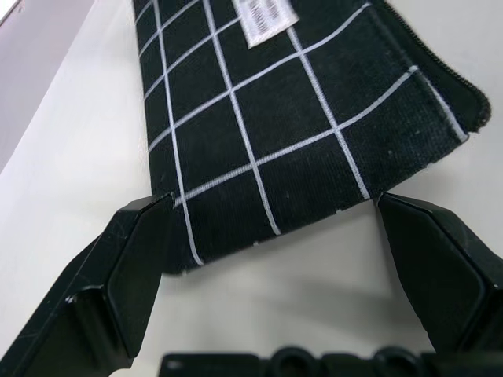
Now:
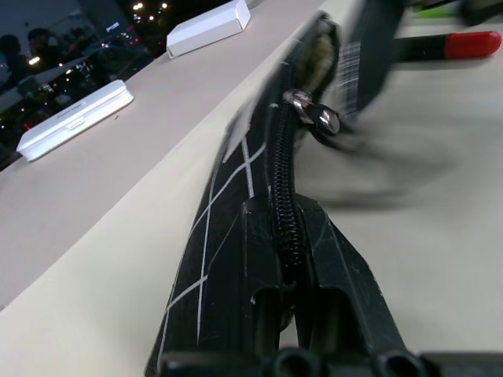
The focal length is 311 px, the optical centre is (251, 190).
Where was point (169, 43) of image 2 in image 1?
out of view
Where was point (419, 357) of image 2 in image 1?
on the gripper
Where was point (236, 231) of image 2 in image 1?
on the gripper
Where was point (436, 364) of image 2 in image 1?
on the gripper
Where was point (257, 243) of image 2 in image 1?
on the gripper
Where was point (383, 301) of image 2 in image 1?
on the gripper
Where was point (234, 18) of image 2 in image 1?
out of view
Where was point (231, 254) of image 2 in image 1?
on the gripper
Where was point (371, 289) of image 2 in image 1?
on the gripper
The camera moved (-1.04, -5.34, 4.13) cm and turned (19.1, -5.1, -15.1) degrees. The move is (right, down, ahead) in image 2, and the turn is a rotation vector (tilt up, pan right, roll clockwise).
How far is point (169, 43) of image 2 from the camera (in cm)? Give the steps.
In image 1: out of view, so can't triangulate
Depth ≈ 63.7 cm
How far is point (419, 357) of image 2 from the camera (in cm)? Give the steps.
In image 1: it moves with the camera, so can't triangulate
Depth ≈ 5.1 cm
